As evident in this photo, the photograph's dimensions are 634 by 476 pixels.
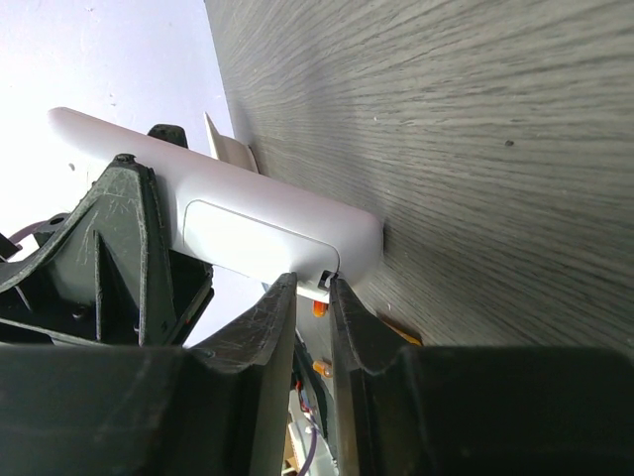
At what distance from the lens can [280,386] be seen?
0.103 m

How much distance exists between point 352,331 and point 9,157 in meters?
0.682

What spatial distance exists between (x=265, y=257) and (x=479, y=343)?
78mm

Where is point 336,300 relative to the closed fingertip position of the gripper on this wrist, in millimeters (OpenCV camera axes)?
(8, 1, -34)

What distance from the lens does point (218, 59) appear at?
0.550m

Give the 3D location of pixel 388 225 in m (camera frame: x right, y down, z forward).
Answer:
(0.026, -0.005, 0.146)

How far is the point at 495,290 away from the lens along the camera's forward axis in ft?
0.313

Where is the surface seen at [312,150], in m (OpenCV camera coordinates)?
(-0.003, -0.049, 0.220)

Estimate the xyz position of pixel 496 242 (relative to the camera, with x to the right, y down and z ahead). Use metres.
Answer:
(0.042, 0.001, 0.091)

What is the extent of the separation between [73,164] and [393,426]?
0.479ft

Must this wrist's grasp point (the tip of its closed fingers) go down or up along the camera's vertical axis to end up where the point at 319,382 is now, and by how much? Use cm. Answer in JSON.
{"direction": "down", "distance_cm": 13.0}

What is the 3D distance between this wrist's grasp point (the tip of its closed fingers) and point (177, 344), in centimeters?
7.4

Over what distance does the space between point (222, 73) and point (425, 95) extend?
51.9cm

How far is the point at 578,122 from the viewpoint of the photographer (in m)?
0.064

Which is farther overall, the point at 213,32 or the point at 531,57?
the point at 213,32

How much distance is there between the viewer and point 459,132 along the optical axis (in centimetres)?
9.5

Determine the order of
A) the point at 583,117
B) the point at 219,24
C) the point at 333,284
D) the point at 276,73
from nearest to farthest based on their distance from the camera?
the point at 583,117 < the point at 333,284 < the point at 276,73 < the point at 219,24

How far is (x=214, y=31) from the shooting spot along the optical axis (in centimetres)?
52.1

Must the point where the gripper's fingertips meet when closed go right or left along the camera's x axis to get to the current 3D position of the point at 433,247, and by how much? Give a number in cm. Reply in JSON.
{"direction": "right", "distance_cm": 3.8}

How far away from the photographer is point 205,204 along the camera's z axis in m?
0.139

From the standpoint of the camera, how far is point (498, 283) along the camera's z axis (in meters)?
0.094

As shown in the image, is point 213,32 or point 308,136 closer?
point 308,136

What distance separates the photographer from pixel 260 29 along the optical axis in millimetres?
270

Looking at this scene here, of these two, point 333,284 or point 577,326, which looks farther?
point 333,284

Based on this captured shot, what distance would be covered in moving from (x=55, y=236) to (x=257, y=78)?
225 mm

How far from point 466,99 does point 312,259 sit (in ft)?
0.247

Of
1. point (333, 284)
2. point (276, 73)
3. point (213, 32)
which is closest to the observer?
point (333, 284)
